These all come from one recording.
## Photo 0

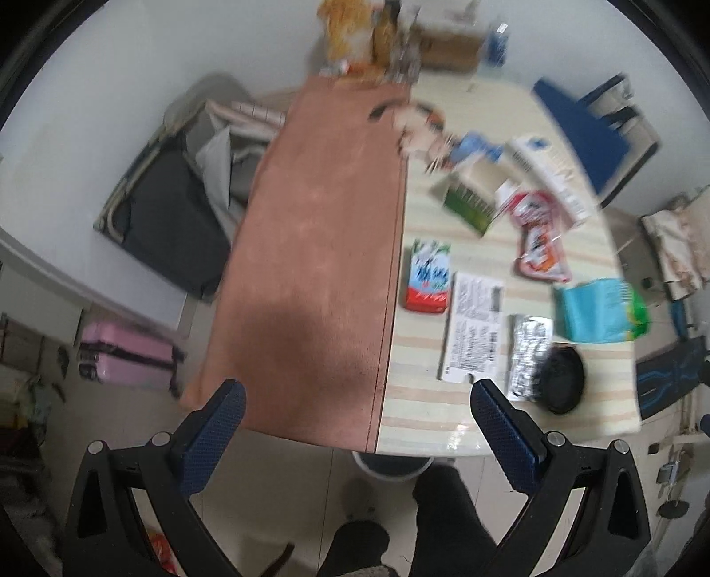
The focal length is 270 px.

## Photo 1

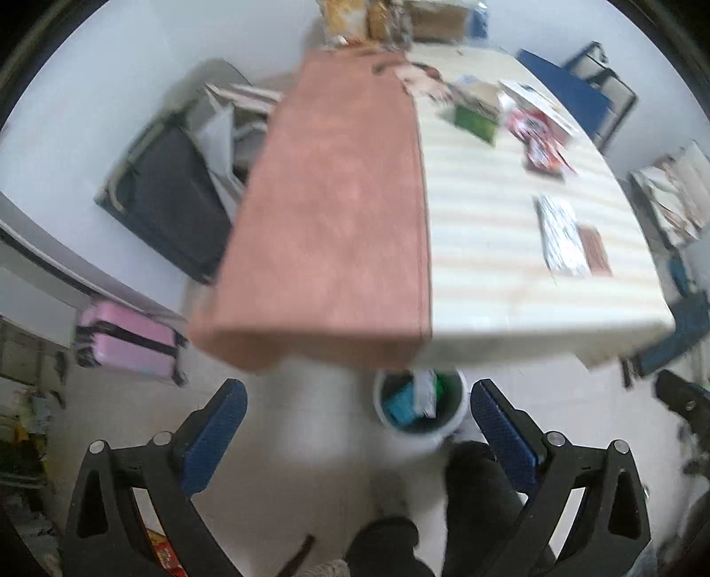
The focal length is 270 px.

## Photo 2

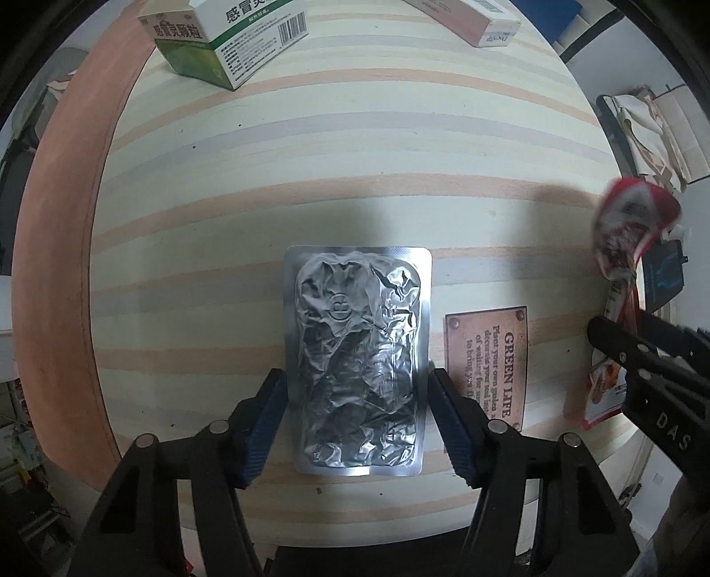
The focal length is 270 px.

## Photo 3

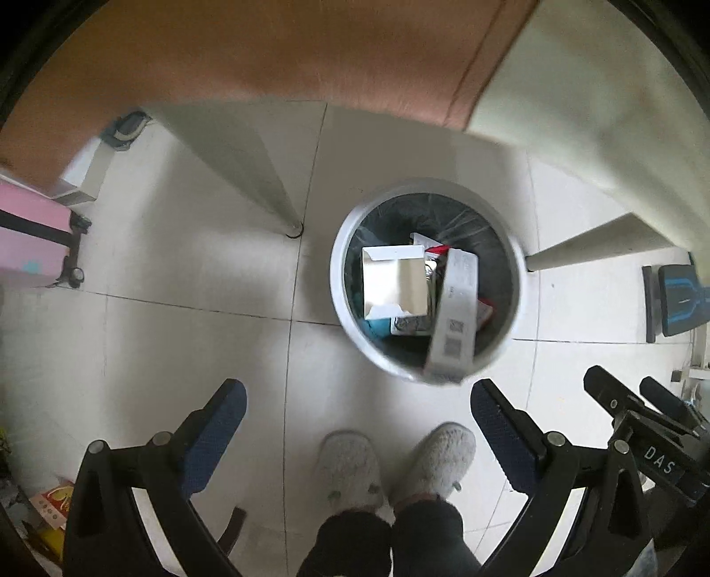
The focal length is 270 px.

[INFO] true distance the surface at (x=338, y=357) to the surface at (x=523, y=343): 0.283 m
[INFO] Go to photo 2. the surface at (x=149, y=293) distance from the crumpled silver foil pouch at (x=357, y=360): 0.138 m
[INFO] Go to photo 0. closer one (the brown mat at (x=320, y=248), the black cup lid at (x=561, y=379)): The black cup lid
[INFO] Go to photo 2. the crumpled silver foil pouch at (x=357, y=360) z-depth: 0.126 m
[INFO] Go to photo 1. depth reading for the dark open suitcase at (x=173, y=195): 0.815 m
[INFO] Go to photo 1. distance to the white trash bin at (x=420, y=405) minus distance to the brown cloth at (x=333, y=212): 0.338 m
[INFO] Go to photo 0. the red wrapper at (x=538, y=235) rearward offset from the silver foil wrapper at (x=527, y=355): 0.046 m
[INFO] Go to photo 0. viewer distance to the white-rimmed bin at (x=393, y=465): 0.733 m
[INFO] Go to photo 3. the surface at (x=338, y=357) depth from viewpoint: 0.362 m
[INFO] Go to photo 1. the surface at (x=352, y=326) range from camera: 0.273 m
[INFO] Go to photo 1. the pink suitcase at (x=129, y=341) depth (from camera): 0.737 m
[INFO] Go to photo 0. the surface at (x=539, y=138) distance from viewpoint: 0.407 m
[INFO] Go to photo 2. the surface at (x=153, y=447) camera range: 0.056 m
